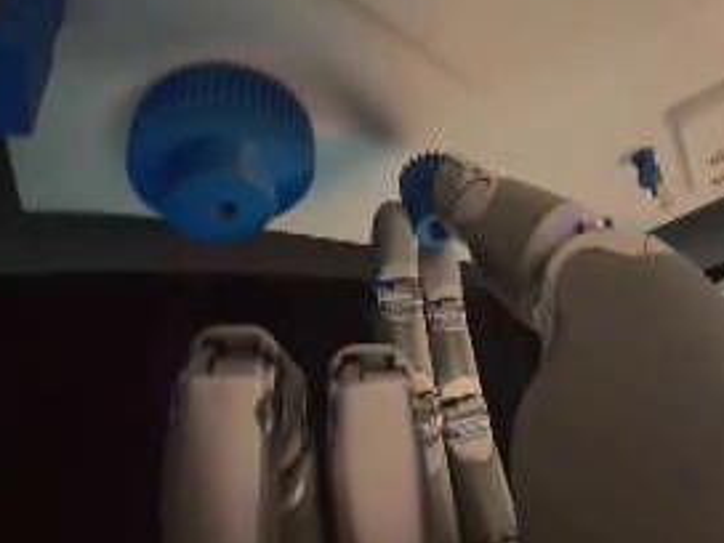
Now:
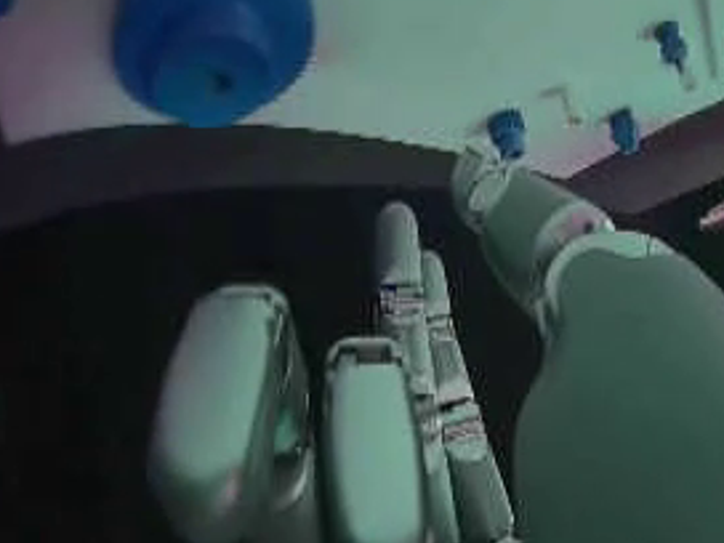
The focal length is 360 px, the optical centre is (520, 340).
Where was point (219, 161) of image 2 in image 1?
[224, 250]
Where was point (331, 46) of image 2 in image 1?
[329, 173]
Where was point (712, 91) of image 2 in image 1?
[690, 202]
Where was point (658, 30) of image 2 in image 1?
[635, 157]
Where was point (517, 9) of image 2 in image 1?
[500, 147]
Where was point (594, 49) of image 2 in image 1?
[574, 176]
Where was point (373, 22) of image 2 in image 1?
[368, 157]
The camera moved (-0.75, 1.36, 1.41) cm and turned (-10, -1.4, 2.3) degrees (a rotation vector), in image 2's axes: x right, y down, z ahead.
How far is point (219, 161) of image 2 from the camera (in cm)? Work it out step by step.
In image 1: (224, 250)
Lens distortion: too large to triangulate
Estimated depth ≈ 13.7 cm
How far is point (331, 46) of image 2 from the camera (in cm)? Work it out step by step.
In image 1: (329, 173)
Lens distortion: too large to triangulate
Estimated depth ≈ 10.3 cm
